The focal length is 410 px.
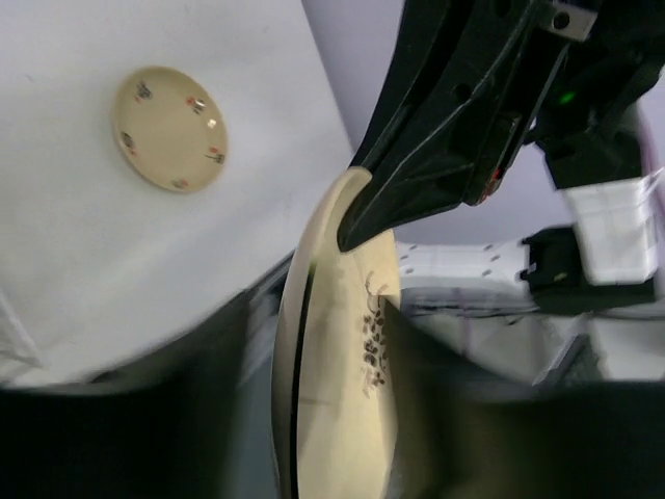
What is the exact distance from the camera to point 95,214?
43.1 cm

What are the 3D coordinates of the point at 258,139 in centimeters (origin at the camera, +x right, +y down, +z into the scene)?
(-11.2, -17.2, 62.4)

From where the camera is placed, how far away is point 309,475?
5.54 inches

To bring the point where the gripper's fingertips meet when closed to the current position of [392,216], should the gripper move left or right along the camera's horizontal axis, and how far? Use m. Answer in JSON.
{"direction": "right", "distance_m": 0.034}

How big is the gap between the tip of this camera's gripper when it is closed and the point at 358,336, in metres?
0.052

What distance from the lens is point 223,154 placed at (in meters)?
0.554

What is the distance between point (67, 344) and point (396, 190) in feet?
1.273

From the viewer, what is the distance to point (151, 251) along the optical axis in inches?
18.84

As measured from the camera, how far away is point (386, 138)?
171mm

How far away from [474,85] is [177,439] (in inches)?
6.10

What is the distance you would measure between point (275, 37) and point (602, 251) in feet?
1.882

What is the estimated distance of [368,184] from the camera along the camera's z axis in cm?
16.9

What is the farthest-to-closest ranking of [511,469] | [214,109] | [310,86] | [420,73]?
1. [310,86]
2. [214,109]
3. [420,73]
4. [511,469]

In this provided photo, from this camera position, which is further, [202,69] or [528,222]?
[528,222]

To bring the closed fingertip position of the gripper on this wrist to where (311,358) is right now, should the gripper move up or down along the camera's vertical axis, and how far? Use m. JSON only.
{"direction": "down", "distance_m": 0.023}

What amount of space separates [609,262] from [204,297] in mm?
460

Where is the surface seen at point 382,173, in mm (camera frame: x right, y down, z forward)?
(21, -33, 168)

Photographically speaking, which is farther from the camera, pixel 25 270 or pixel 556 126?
pixel 25 270

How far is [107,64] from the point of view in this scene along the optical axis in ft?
1.481

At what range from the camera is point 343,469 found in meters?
0.170

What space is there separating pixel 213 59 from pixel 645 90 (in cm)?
51.3

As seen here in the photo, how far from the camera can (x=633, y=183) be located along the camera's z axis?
291 millimetres

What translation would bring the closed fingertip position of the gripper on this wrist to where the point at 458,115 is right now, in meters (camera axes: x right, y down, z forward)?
(0.058, -0.073, 0.015)

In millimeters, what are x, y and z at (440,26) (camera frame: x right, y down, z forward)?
(43, -89, 160)

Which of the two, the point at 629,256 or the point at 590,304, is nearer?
the point at 629,256

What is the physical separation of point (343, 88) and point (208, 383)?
2.655ft

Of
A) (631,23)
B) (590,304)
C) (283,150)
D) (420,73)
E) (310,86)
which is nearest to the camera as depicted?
(420,73)
